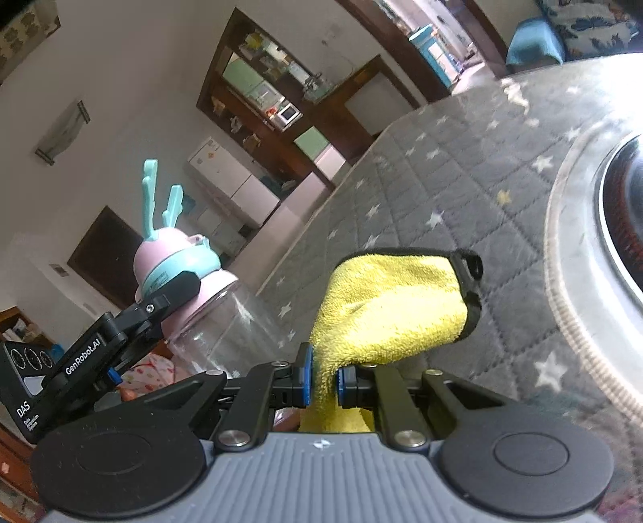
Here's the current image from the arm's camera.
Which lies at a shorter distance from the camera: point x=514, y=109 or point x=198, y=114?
Point x=514, y=109

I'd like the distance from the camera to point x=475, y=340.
19.3 centimetres

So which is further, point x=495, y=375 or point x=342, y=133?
Point x=342, y=133

